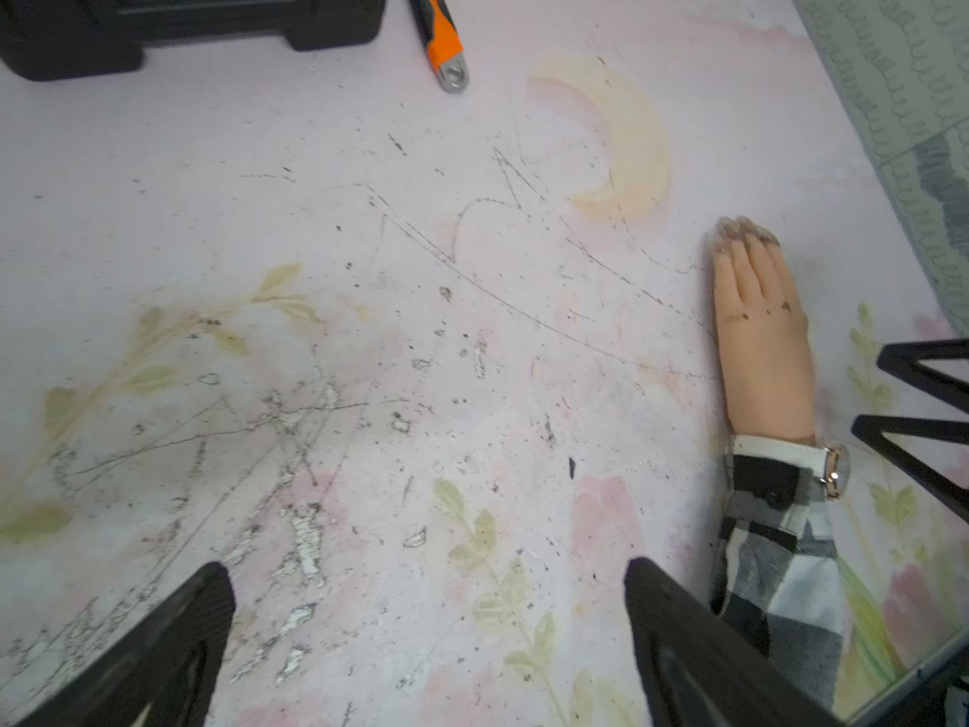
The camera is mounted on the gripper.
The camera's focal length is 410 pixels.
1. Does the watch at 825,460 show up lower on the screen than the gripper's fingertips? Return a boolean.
False
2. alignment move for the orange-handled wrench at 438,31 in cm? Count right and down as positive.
+0.8, -15.4
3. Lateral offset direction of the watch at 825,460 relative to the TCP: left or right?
right
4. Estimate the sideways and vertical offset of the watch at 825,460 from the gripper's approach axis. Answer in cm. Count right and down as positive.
+26.6, +9.4
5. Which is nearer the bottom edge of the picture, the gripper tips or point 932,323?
The gripper tips
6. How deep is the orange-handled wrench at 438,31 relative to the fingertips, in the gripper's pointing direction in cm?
31.9
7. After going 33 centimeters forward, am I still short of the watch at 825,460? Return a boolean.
False
